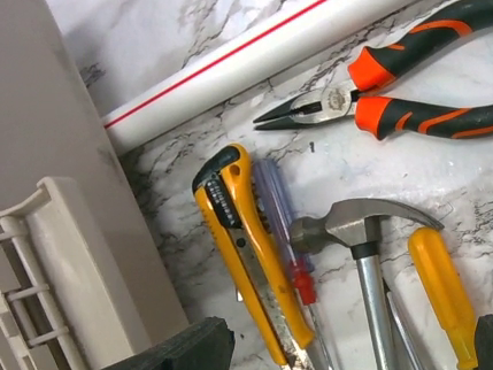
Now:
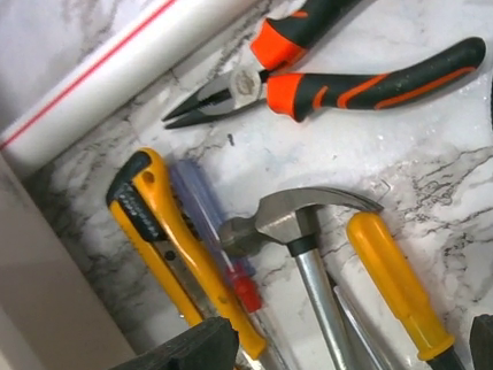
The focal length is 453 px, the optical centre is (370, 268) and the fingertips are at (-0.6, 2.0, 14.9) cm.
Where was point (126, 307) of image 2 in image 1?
[186, 285]
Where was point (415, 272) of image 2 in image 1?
[464, 289]
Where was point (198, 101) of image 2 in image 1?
[290, 109]
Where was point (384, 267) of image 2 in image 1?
[439, 279]
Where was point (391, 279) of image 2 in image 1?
[443, 292]
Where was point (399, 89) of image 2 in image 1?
[478, 123]
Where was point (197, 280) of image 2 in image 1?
[262, 268]
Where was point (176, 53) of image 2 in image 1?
[277, 65]
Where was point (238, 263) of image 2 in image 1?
[301, 258]
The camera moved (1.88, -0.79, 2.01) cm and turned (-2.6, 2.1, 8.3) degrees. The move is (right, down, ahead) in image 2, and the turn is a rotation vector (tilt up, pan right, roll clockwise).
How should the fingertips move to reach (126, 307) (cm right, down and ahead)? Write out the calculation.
Same point in image 1: (186, 285)
Lens distortion: small
Without the rotation = (186, 285) rotated by (2.6, -2.1, -8.3) degrees = (170, 293)
Parallax in x = 170 - 126 = 44 px
Pixels from centre = 170 - 370 = -200 px
Depth = (focal length × move right - pixels from centre × move ahead) / parallax = (453 × 1.88 - (-200) × 2.01) / 44 = (851.64 - (-402)) / 44 = 1253.64 / 44 = 28.5 cm
Right of the camera ≈ -15.6 cm
Down from the camera ≈ 2.4 cm
From the fingertips = (right, down, depth) - fingertips = (-15.6, 2.4, 28.5) - (-0.6, 2.0, 14.9) = (-15.0, 0.4, 13.6) cm
If I closed now, would that point be between the fingertips? no
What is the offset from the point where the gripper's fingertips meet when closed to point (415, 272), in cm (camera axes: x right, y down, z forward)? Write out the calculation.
Same point in image 1: (464, 289)
Lens distortion: small
Without the rotation = (464, 289) rotated by (2.6, -2.1, -8.3) degrees = (447, 256)
Parallax in x = 447 - 415 = 32 px
Pixels from centre = 447 - 370 = 77 px
Depth = (focal length × move right - pixels from centre × move ahead) / parallax = (453 × 1.88 - 77 × 2.01) / 32 = (851.64 - 154.77) / 32 = 696.87 / 32 = 21.8 cm
Right of the camera = (x - centre x) × depth / focal length = (415 - 370) × 21.8 / 453 = 2.2 cm
Down from the camera = (y - centre y) × depth / focal length = (272 - 268) × 21.8 / 453 = 0.2 cm
From the fingertips = (right, down, depth) - fingertips = (2.2, 0.2, 21.8) - (-0.6, 2.0, 14.9) = (2.8, -1.8, 6.9) cm
If I closed now, would that point be between the fingertips? no
